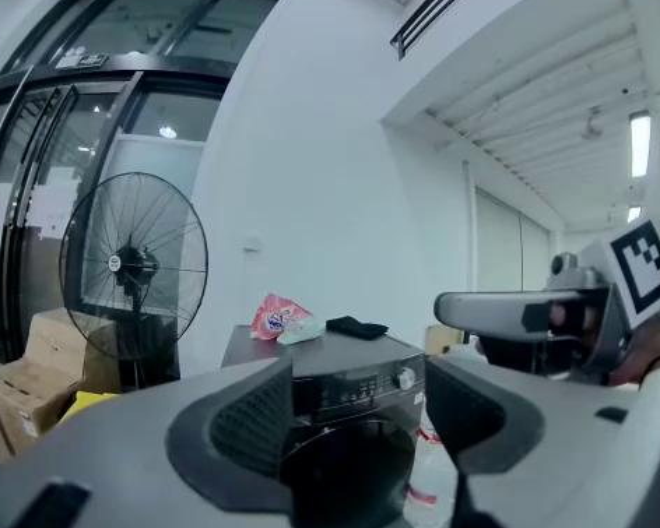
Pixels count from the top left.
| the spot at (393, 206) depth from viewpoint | 1.561 meters |
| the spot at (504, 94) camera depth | 1.124 meters |
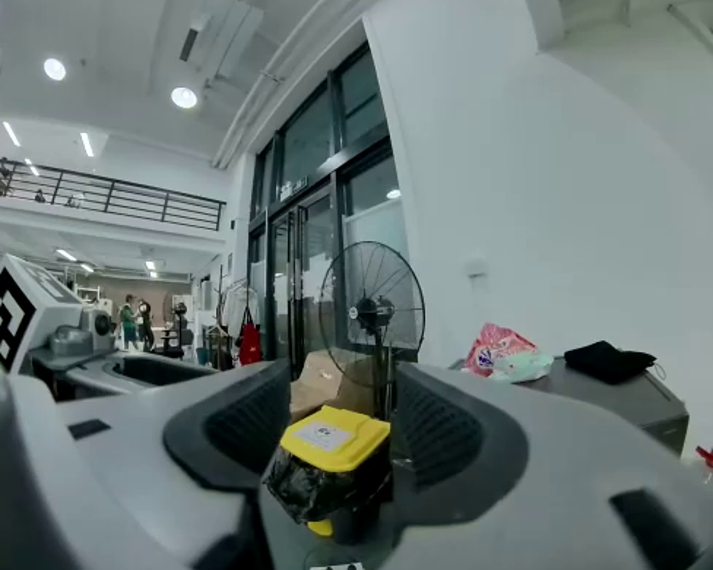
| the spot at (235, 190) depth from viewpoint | 4.072 meters |
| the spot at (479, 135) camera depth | 1.016 meters |
